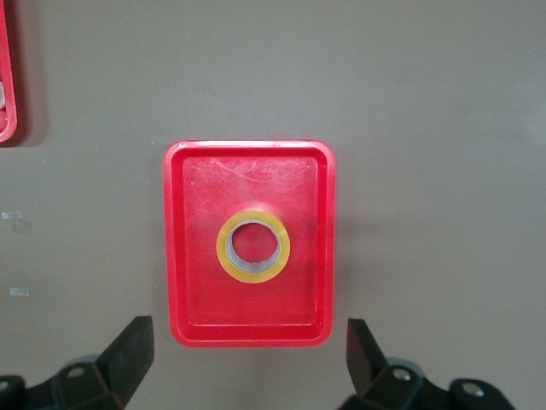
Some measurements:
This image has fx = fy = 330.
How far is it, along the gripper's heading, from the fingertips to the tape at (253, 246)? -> 37.9 centimetres.
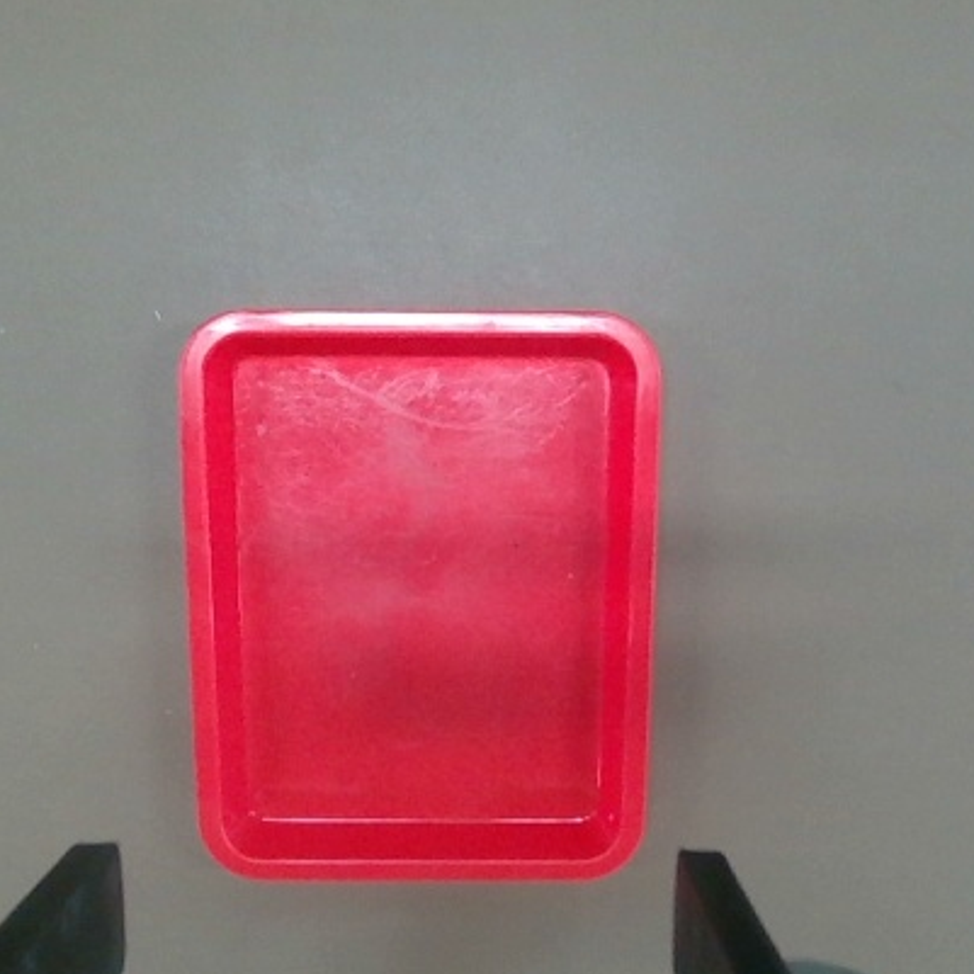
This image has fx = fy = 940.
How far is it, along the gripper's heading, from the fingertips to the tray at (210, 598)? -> 37.6 centimetres.
